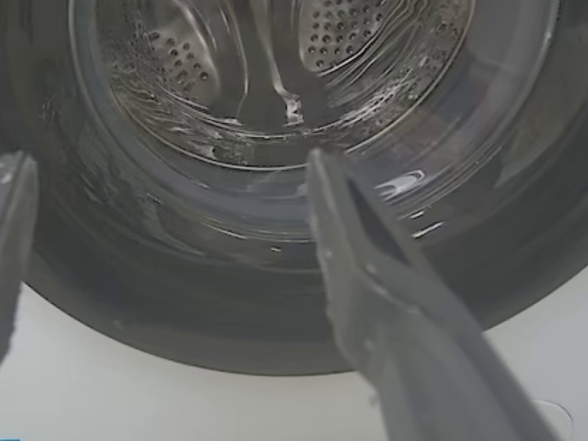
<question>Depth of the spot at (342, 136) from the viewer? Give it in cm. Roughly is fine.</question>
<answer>52 centimeters.</answer>
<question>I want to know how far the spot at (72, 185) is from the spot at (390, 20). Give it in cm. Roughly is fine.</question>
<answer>25 centimeters.</answer>
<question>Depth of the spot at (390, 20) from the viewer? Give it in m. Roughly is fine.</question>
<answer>0.48 meters.</answer>
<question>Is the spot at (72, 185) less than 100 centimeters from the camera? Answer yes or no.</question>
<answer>Yes.</answer>
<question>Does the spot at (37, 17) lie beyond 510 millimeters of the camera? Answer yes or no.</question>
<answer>No.</answer>
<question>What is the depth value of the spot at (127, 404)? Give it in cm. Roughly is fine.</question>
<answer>56 centimeters.</answer>
